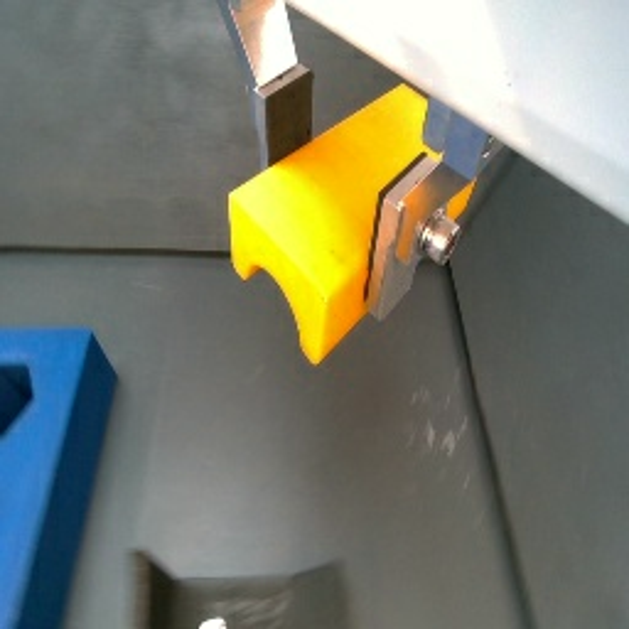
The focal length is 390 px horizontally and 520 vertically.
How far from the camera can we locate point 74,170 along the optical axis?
34.3cm

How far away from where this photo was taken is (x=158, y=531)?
0.256 meters

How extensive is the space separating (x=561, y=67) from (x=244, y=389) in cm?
27.1

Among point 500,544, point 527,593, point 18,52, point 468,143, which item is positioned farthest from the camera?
point 18,52

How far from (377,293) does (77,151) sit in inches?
13.13

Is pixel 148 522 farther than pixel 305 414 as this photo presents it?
No

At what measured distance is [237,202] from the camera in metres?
0.131

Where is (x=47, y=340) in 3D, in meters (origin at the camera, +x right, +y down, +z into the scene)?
(-0.177, 0.012, 0.260)

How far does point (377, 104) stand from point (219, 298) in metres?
0.214

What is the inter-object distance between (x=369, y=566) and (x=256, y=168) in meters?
0.257

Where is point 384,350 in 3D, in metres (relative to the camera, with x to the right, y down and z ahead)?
(0.065, 0.021, 0.327)

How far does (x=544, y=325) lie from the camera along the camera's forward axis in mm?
281

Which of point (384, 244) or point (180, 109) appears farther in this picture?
point (180, 109)

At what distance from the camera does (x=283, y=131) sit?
5.54 inches

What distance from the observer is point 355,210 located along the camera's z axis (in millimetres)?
132

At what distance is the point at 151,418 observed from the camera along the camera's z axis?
0.956ft

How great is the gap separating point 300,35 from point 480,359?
25.3cm

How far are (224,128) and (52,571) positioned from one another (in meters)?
0.274

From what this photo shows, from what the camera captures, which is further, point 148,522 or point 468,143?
point 148,522

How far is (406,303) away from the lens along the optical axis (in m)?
0.349

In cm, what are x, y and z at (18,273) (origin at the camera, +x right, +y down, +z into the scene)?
(-26.4, -3.0, 34.8)

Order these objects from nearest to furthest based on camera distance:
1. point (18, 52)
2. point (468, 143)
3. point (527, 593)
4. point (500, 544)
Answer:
point (468, 143), point (527, 593), point (500, 544), point (18, 52)

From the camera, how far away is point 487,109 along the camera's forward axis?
0.234 feet
